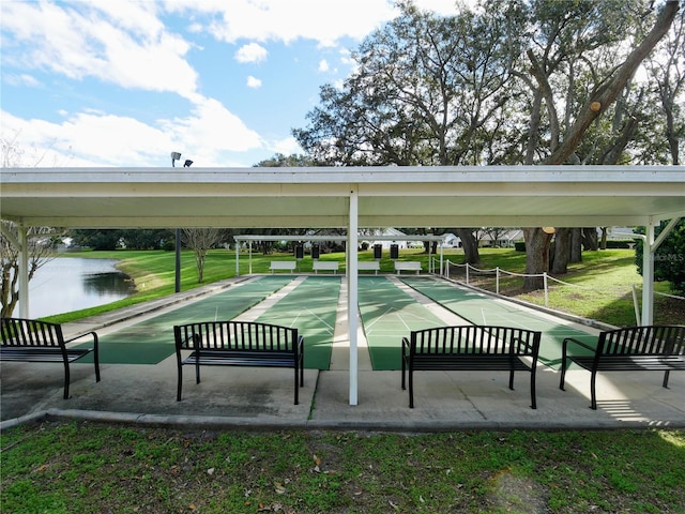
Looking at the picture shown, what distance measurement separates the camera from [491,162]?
69.1 ft

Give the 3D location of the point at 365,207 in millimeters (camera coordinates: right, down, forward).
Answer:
(367, -795, 5586)

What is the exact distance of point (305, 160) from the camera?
88.7 feet

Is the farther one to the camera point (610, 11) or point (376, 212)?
point (610, 11)

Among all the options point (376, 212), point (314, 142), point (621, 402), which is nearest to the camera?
point (621, 402)

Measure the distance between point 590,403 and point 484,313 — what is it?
5526 mm

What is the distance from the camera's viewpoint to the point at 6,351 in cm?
424

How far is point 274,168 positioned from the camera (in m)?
3.92

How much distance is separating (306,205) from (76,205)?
3.32 metres

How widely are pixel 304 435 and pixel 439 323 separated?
561cm

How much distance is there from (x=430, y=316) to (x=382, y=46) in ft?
50.1

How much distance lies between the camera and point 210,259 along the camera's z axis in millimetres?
34438

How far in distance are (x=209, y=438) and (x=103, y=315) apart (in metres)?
7.34

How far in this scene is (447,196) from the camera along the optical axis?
166 inches

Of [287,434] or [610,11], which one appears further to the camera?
[610,11]

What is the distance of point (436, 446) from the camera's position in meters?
3.24

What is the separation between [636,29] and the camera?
481 inches

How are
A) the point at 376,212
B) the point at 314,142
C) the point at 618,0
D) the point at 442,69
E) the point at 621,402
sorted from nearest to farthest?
the point at 621,402 → the point at 376,212 → the point at 618,0 → the point at 442,69 → the point at 314,142

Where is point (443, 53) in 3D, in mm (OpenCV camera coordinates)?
(4897, -9871, 16938)

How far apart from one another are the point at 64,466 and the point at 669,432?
561 centimetres

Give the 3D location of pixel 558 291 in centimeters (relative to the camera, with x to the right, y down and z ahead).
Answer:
(731, 118, 1186)

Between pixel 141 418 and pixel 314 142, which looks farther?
pixel 314 142

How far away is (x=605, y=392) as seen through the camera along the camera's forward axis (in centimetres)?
437
